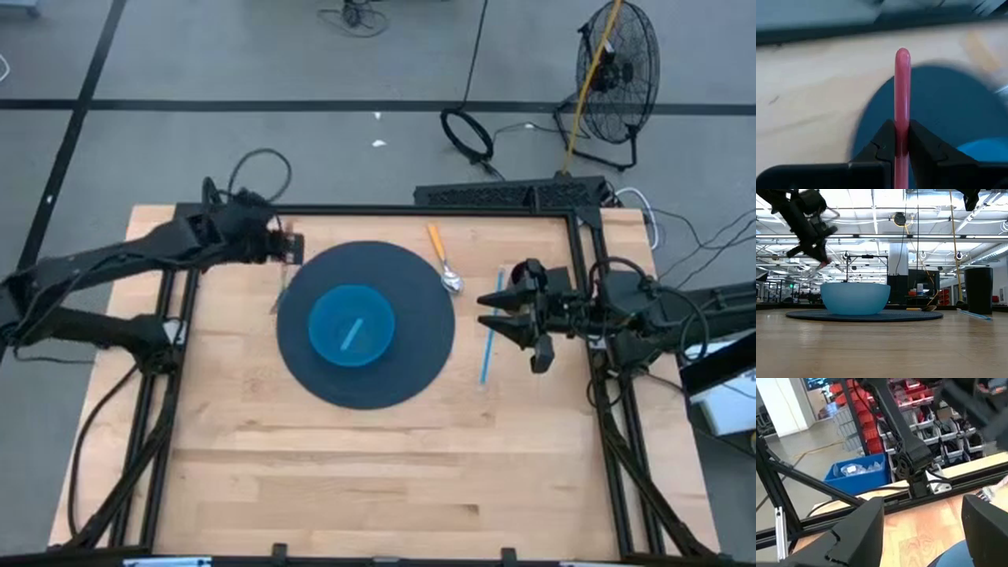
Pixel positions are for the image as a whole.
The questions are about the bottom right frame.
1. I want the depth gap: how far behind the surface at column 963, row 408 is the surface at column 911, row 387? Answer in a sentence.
With the surface at column 963, row 408 set to zero depth, the surface at column 911, row 387 sits at 1793 millimetres.
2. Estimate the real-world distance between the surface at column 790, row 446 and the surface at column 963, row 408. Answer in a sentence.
Measured in 3D, the distance from the surface at column 790, row 446 to the surface at column 963, row 408 is 5235 millimetres.
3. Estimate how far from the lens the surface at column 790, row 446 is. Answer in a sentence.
The photo places the surface at column 790, row 446 at a depth of 5328 millimetres.
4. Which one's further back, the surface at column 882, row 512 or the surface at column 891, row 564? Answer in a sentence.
Of the pair the surface at column 882, row 512 and the surface at column 891, row 564, the one farther out is the surface at column 891, row 564.
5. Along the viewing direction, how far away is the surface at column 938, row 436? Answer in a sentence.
As far as I can tell, the surface at column 938, row 436 is 2330 millimetres from the camera.
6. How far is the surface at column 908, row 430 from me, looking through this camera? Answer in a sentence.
The surface at column 908, row 430 has a depth from the camera of 695 millimetres.
